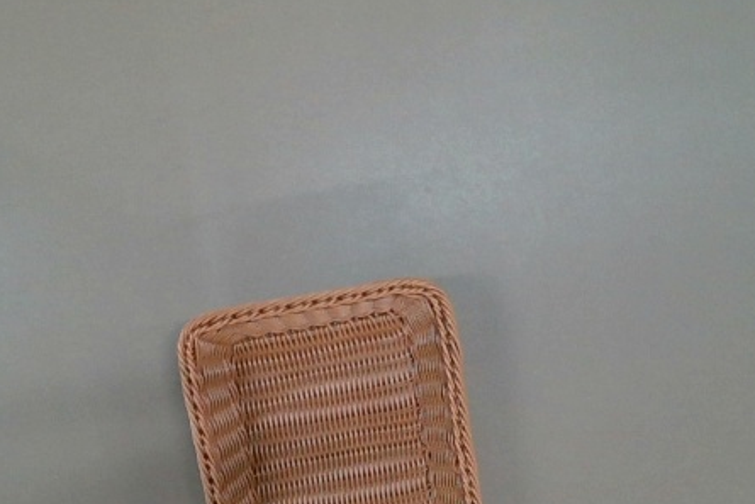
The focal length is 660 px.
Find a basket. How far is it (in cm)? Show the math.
Location: (324, 397)
Edge pixels: (207, 498), (471, 452)
Span in the image = sqrt((471 - 207)^2 + (498 - 452)^2) = 268 px
Actual span: about 24.2 cm
Depth = focal length * actual span / span in the image = 660 * 24.2 / 268 = 59.6 cm
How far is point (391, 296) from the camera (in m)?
0.589
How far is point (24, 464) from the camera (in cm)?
65.1
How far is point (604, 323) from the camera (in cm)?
63.3
